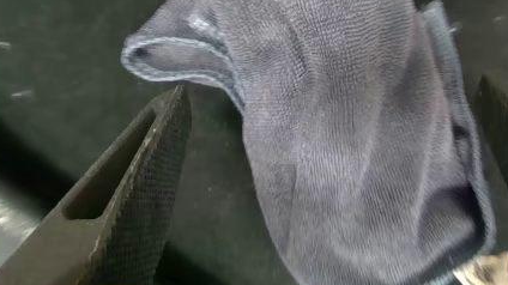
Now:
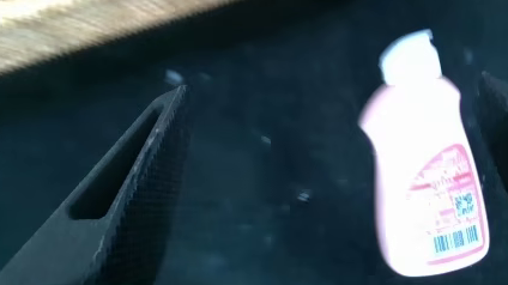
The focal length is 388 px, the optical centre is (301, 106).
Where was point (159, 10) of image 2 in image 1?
out of view
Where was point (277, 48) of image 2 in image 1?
out of view
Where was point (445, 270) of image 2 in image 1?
out of view
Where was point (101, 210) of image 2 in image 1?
on the gripper
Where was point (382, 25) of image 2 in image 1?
out of view
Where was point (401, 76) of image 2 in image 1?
out of view
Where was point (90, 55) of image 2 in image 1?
out of view
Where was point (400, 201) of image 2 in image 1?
out of view
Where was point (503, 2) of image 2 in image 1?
out of view
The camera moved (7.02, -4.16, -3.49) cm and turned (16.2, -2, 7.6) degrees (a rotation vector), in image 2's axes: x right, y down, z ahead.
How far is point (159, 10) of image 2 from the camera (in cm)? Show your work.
Same point in image 1: out of view, so can't triangulate
Depth by eye: about 17.3 cm
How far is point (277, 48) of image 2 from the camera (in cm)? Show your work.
Same point in image 1: out of view, so can't triangulate
Depth by eye: about 20.4 cm
